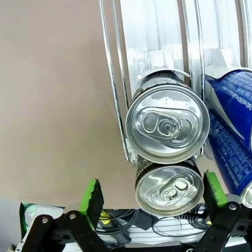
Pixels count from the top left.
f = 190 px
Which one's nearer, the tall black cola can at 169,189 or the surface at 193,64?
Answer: tall black cola can at 169,189
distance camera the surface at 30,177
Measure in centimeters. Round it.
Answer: 32
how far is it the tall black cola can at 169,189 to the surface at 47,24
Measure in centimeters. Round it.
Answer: 24
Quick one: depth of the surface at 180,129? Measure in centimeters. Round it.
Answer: 12
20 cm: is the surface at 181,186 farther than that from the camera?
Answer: no
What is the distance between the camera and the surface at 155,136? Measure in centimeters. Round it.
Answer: 12
